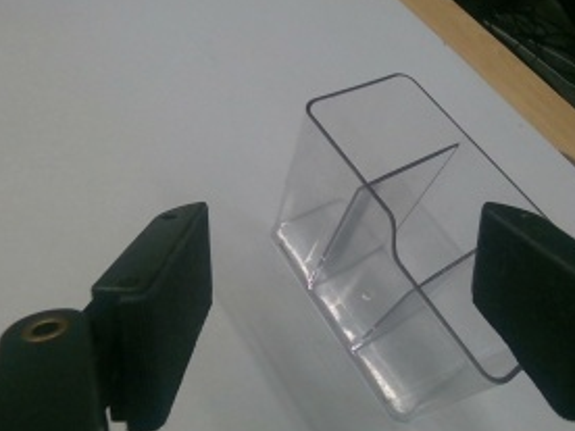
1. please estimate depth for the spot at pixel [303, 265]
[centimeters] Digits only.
26.1
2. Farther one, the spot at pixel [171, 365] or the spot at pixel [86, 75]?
spot at pixel [86, 75]
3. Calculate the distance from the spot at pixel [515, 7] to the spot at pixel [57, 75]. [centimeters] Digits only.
221.0
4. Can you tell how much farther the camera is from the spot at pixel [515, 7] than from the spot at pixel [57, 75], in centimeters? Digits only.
167.2
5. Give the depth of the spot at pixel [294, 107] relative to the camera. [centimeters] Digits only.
33.4
